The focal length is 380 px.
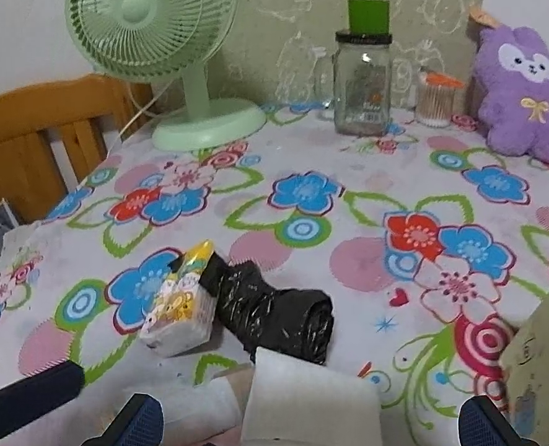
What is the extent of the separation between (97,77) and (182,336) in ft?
1.967

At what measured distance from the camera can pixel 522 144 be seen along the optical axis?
42.5cm

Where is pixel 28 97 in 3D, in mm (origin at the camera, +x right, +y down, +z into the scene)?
(-526, -293, 668)

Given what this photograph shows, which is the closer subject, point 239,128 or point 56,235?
point 56,235

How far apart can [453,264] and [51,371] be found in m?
0.284

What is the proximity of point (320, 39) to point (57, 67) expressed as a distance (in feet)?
1.710

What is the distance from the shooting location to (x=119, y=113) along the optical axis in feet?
2.156

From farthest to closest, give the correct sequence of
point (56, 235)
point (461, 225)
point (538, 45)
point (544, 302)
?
point (538, 45) > point (56, 235) > point (461, 225) > point (544, 302)

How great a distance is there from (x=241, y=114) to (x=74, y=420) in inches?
17.80

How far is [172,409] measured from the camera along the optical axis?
16.2cm

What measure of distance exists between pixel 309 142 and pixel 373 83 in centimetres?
11.2

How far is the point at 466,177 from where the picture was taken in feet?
1.296

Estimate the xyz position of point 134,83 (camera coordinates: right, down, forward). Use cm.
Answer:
(-24.9, -25.5, 62.0)

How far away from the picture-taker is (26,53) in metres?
0.637

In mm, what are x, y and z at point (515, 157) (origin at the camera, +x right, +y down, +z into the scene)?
(321, -104, 441)

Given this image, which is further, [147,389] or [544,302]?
[147,389]

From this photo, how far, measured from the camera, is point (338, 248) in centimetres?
31.1

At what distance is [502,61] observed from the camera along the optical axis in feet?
1.408

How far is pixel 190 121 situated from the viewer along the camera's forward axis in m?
0.545

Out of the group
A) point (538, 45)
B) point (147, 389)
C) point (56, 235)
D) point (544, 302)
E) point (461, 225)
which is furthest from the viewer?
point (538, 45)

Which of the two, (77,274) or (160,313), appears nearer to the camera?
(160,313)

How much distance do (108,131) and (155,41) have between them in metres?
0.393

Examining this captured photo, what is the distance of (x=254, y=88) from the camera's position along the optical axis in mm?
634
